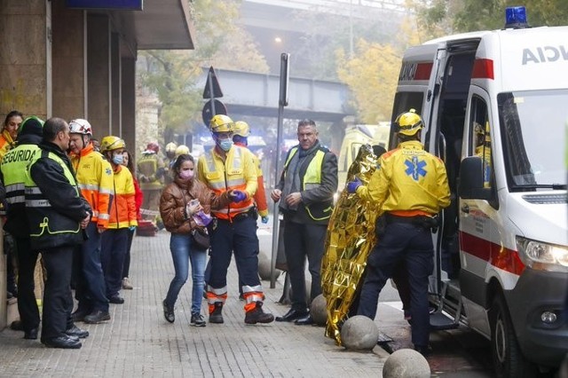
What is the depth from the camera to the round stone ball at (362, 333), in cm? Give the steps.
Edges: (340, 333), (379, 333)
True size across the line of sight ≈ 32.9 cm
Size in the image = 379 - 340 = 39 px
Focal length ≈ 1180 px
Depth = focal length * true size / size in the image = 1180 * 32.9 / 39 = 995.4 cm
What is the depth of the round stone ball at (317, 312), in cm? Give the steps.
Edges: (318, 295), (320, 326)
True size across the line of sight ≈ 30.2 cm
Size in the image = sqrt((320 - 318)^2 + (326 - 295)^2) = 31 px
Depth = focal length * true size / size in the image = 1180 * 30.2 / 31 = 1149.5 cm
